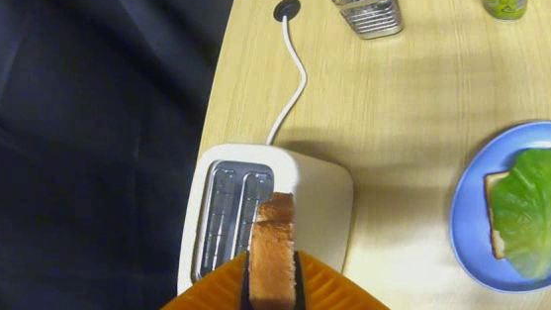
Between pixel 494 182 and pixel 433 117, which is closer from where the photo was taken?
pixel 494 182

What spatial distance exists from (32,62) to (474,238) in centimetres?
86.1

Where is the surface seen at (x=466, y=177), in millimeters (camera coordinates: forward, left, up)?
(303, -202, -32)

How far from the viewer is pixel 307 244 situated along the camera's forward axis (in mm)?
283

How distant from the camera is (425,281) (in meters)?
0.33

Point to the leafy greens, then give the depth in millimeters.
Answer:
(541,205), 247 millimeters

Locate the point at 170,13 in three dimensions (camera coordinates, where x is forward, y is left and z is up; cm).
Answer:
(78.9, 29.5, 44.6)

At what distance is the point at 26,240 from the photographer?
1.643ft

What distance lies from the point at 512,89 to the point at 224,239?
0.38m

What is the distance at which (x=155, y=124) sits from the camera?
2.659ft

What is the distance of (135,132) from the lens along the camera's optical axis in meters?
0.76

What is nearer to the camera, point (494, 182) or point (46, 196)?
point (494, 182)

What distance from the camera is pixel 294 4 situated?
515 mm

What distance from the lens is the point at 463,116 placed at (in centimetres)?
34.0

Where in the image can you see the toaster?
(320,205)

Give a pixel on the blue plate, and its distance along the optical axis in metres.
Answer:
(472, 221), 0.302 metres

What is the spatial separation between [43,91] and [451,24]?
0.79m

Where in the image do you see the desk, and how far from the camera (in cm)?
(422, 82), 37.5 cm

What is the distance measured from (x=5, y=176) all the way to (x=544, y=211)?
2.818 ft

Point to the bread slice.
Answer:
(273, 270)

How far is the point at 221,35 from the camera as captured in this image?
2.988 ft

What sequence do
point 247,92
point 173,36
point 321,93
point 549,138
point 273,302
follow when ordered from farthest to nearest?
1. point 173,36
2. point 247,92
3. point 321,93
4. point 549,138
5. point 273,302
